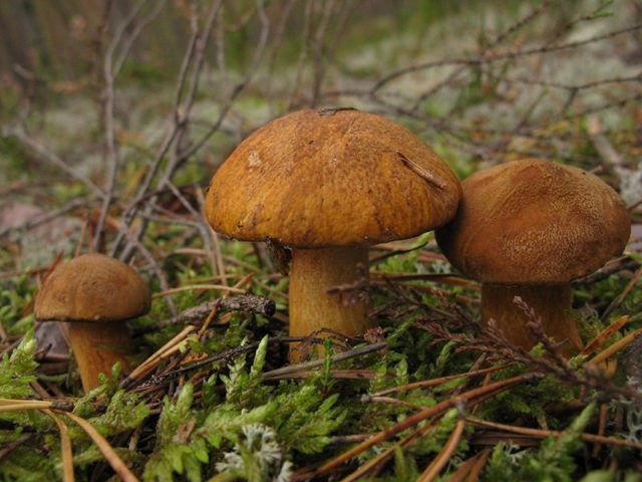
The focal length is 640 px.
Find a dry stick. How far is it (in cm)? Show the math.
Position in the image: (428, 414)
Opposite edges: (312, 474), (539, 374)
Span in the image = sqrt((539 - 312)^2 + (474 - 374)^2) = 248 px
Actual span: about 6.3 cm
Depth = focal length * actual span / span in the image = 640 * 6.3 / 248 = 16.3 cm
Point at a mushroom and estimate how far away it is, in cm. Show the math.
Position in the image: (330, 203)
Opposite edges: (214, 229), (446, 167)
Span in the image = sqrt((446 - 214)^2 + (229 - 167)^2) = 240 px
Actual span: about 6.7 cm
Depth = focal length * actual span / span in the image = 640 * 6.7 / 240 = 17.9 cm
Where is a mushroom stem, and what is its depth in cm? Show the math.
Position in the image: (317, 296)
Opposite edges: (302, 356), (336, 247)
Span in the image = sqrt((336 - 302)^2 + (356 - 247)^2) = 114 px
Actual span: about 3.7 cm
Depth = focal length * actual span / span in the image = 640 * 3.7 / 114 = 20.8 cm
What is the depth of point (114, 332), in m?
0.23
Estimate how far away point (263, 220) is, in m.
0.17
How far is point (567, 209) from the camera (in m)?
0.18
